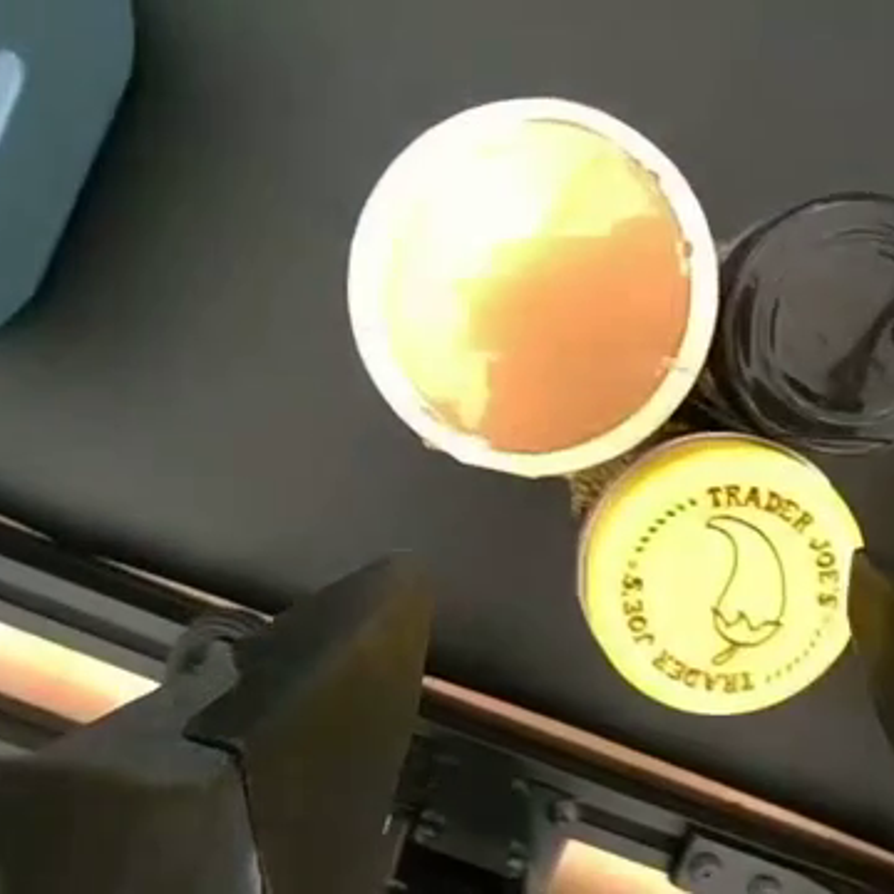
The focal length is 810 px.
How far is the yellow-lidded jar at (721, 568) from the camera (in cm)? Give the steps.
Actual size: about 5.1 cm
Edge pixels: (721, 435), (721, 713)
Size in pixels = 713 - 435 = 278 px
Distance = focal length * actual size / size in pixels = 810 * 5.1 / 278 = 14.9 cm
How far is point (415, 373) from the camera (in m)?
0.14
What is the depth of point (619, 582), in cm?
14.1
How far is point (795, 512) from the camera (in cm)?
14.0
